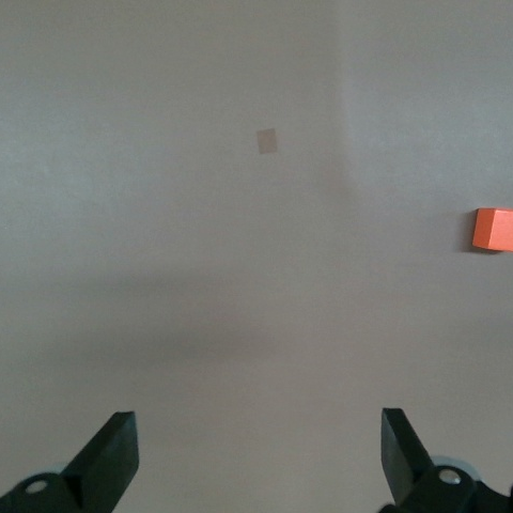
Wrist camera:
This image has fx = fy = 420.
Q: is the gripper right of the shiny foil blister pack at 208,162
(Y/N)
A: This photo doesn't show any shiny foil blister pack.
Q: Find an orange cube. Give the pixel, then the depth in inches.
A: 503,230, 19.1 inches
